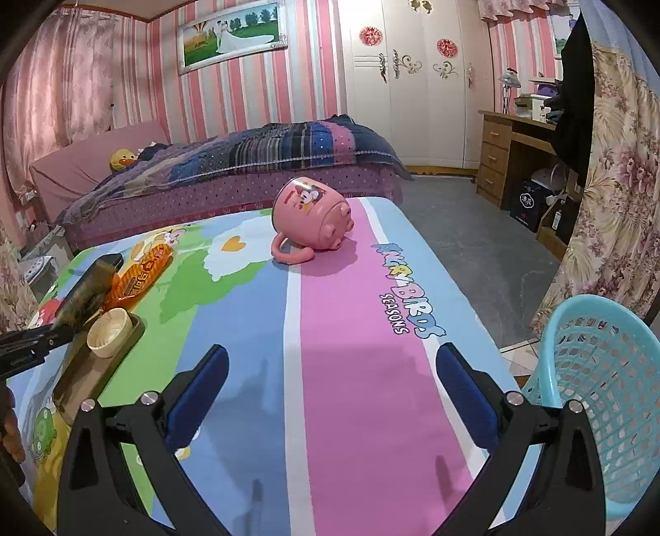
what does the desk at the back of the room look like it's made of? wood
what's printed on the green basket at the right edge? the basket is actually light blue, and it has holes in it rather than any clear print.
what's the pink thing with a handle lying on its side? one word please mug
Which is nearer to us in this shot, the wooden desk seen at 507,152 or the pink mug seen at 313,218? the pink mug
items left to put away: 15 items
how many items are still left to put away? there are 15 items left to put away.
